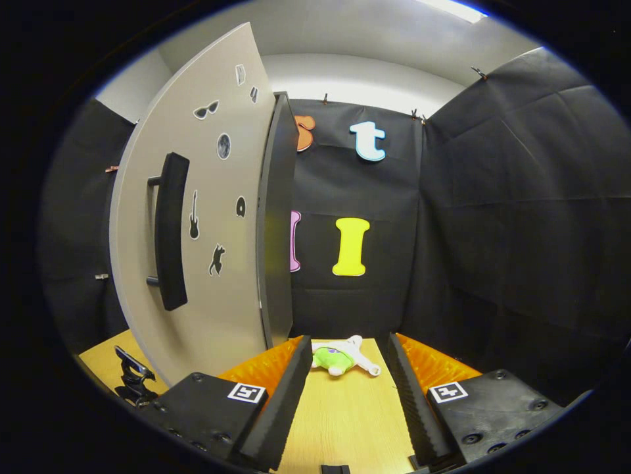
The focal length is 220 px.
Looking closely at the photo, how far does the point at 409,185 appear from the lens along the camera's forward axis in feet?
1.775

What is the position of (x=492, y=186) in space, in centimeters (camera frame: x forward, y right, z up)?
(29.3, 33.7, 11.7)

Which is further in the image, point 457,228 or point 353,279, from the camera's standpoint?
point 353,279

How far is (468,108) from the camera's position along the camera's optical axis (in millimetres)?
328

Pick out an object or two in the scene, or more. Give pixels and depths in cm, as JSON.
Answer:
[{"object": "small toy", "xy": [342, 355], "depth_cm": 30.4}, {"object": "cabinet door", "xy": [210, 223], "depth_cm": 15.6}]

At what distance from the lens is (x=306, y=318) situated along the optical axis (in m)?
0.532

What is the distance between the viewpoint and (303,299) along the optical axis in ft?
1.749

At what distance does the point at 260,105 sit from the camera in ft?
0.697

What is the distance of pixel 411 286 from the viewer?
517mm

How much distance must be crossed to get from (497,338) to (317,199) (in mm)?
547

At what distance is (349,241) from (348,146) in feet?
1.002

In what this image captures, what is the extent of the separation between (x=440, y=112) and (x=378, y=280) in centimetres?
60.3

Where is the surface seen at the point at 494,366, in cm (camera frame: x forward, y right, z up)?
(21.5, 32.4, -28.3)

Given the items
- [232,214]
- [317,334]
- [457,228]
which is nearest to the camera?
[232,214]

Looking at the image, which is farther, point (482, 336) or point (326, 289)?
point (326, 289)

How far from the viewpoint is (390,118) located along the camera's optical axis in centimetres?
55.7

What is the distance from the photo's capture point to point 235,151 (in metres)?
0.182

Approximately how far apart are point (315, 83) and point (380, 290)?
0.814m
